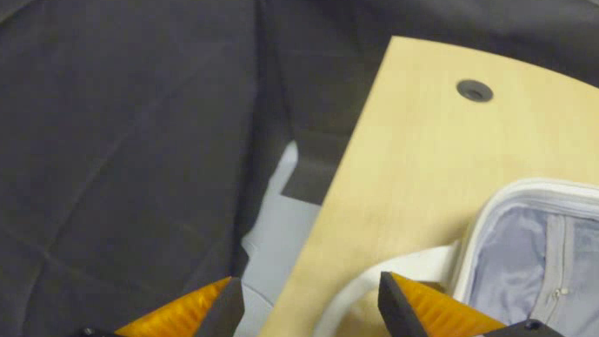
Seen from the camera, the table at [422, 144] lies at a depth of 31.9 cm.
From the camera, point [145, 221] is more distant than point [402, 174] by 27.4 cm.
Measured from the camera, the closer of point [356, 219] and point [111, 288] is point [356, 219].
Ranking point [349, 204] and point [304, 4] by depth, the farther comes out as point [304, 4].
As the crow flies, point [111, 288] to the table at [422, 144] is 71.0 cm.
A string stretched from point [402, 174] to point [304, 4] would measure 73.9 cm.
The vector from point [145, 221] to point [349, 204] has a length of 51.1 cm.
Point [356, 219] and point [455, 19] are 68.0 cm apart.
